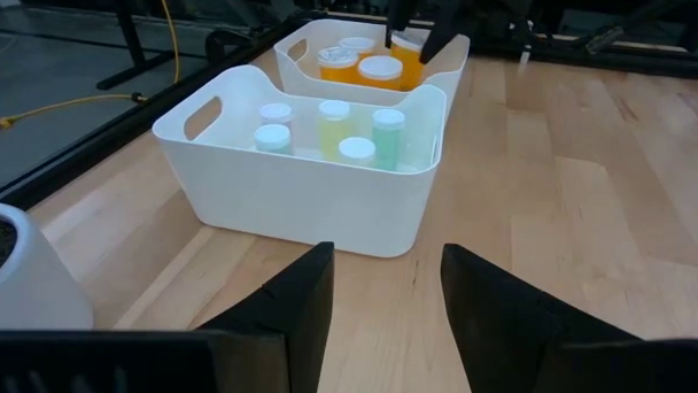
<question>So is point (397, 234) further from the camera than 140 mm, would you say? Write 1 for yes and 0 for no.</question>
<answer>1</answer>
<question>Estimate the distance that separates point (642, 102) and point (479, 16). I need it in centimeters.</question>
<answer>The distance separating point (642, 102) and point (479, 16) is roughly 29 cm.</answer>
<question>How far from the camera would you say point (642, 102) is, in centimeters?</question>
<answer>The range from the camera to point (642, 102) is 49 cm.</answer>
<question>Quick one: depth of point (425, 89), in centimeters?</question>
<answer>From where the picture was taken, point (425, 89) is about 31 cm away.</answer>
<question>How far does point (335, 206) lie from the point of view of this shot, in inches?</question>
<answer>In this image, the depth of point (335, 206) is roughly 10 in.</answer>
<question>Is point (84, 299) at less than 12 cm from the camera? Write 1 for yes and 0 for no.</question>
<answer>0</answer>
